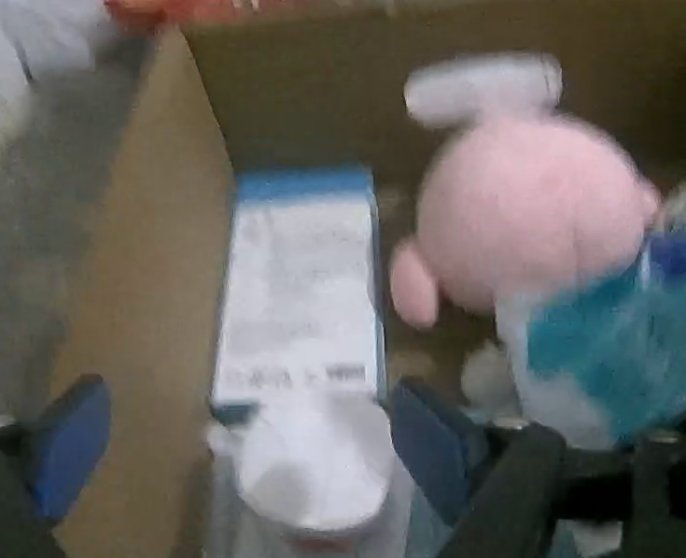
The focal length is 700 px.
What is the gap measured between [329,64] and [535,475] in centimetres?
27.0

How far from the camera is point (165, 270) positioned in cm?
26.2

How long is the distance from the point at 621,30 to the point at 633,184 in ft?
0.237

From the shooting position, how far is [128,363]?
0.724ft

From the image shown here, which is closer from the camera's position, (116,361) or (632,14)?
(116,361)

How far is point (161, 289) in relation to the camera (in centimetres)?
25.7

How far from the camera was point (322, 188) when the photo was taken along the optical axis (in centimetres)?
35.2

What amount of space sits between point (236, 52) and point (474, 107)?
0.115m

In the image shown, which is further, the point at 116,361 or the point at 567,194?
the point at 567,194

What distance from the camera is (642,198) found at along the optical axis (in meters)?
0.300

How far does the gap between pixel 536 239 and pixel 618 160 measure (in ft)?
0.208

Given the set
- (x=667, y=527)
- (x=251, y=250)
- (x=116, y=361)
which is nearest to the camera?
(x=667, y=527)

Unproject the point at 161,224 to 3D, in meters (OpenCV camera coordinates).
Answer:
(-0.068, -0.020, 0.266)

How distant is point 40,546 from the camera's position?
69mm

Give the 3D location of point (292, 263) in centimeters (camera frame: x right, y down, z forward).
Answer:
(-2.3, -0.7, 32.4)

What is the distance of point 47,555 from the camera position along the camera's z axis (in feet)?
0.220

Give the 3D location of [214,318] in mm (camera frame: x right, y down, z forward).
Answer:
(-54, 17, 301)

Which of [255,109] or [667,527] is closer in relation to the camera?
[667,527]

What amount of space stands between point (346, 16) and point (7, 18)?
86.5cm

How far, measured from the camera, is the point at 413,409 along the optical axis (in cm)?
12.8

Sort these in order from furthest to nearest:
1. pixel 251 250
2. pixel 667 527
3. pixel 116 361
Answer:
pixel 251 250 > pixel 116 361 > pixel 667 527

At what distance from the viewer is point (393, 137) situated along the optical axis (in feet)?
1.153

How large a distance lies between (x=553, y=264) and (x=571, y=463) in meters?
0.188
